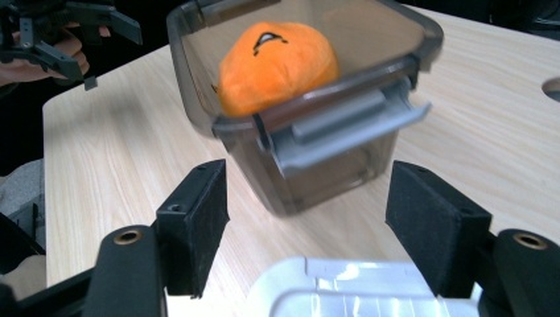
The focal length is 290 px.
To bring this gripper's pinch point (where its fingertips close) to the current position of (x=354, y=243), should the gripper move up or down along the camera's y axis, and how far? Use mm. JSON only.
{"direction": "down", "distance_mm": 59}

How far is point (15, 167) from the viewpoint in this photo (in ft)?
4.01

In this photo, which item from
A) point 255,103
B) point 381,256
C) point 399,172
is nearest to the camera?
point 399,172

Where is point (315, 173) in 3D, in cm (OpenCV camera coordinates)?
(2.7, 1.1, 21.5)

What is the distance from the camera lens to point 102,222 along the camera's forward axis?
0.29m

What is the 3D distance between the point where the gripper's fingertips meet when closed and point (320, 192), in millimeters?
131

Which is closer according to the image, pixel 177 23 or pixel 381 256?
pixel 381 256

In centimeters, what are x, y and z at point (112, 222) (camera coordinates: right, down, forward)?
(-17.0, 6.4, 29.1)

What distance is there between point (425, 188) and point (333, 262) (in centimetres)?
13.2

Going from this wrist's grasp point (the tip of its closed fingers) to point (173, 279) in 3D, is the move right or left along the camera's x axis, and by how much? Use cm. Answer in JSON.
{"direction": "left", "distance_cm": 3.6}

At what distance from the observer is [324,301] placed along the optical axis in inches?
7.06

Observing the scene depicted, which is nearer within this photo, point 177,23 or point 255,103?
point 255,103

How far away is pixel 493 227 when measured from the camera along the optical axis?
0.702ft

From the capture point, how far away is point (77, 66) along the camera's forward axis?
27.8 centimetres

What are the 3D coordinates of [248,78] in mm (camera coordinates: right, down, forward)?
(-25, -68, 239)

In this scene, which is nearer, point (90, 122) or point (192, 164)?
point (192, 164)

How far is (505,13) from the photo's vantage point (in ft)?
4.79

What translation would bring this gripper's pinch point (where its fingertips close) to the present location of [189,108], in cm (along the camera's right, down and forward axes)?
(-6.1, -3.8, 5.5)

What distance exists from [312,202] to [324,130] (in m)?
0.10

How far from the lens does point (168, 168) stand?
1.081 ft

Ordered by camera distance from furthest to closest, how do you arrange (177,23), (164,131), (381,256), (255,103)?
(164,131)
(177,23)
(255,103)
(381,256)

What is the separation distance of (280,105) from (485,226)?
108 millimetres

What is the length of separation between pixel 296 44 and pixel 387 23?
0.238 ft

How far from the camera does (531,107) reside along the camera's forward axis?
0.28 metres

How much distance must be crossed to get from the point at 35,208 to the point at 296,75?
1603mm

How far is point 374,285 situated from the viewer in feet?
0.60

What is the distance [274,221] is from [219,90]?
0.431 ft
